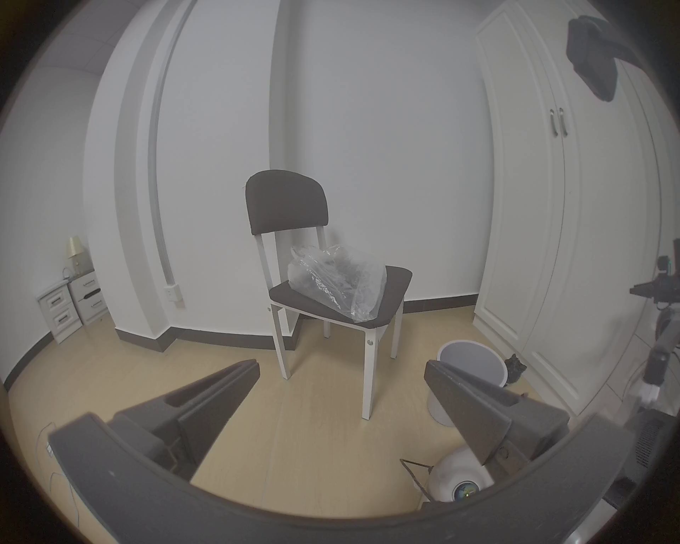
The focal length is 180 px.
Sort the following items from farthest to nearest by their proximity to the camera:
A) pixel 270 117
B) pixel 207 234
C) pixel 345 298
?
pixel 207 234 → pixel 270 117 → pixel 345 298

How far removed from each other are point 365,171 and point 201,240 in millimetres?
861

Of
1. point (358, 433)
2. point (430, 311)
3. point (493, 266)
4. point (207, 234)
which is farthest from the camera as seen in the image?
point (430, 311)

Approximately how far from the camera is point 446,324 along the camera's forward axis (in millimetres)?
1004

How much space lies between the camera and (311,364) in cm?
79.1

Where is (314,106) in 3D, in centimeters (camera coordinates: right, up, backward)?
(-12.9, 86.4, -74.3)

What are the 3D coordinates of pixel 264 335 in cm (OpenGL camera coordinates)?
(-37.0, -31.4, -84.6)

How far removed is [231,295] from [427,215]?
110.6 cm

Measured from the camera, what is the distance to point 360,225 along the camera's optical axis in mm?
965

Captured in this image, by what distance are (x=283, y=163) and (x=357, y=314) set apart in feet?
2.647

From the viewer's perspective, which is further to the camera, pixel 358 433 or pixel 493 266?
pixel 493 266

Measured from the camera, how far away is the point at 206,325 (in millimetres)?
845

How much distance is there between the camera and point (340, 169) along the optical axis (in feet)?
2.844

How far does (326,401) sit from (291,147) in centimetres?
117.2

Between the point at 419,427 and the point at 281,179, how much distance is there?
37.46 inches

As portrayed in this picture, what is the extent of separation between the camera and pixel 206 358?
2.531ft

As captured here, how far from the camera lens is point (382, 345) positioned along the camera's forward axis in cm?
89.1

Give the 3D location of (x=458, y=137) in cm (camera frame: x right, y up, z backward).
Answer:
(68.7, 78.0, -78.8)

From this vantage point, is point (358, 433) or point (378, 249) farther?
point (378, 249)

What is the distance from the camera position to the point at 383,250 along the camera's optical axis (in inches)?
39.90

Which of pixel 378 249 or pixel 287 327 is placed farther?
pixel 378 249

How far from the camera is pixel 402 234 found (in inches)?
38.82

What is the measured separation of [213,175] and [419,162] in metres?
1.000
